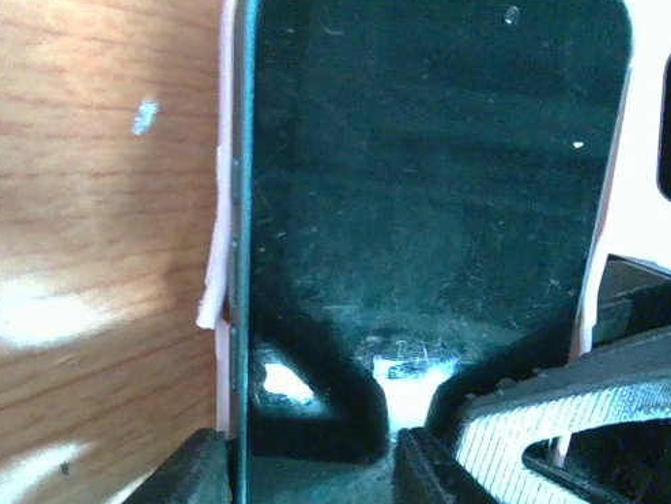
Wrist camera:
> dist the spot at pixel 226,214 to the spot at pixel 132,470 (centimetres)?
around 4.8cm
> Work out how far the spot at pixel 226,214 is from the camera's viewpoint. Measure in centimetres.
around 8.6cm
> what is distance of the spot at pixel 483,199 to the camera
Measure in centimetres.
around 9.3cm
